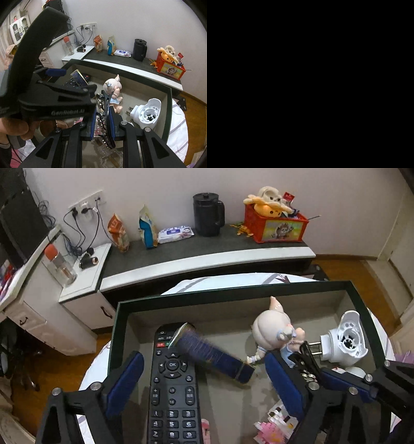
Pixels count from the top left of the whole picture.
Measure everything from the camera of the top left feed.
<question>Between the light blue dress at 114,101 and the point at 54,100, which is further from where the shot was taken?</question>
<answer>The light blue dress at 114,101.</answer>
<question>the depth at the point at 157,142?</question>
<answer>4.5 cm.</answer>
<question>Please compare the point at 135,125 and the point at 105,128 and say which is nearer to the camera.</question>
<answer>The point at 105,128.</answer>
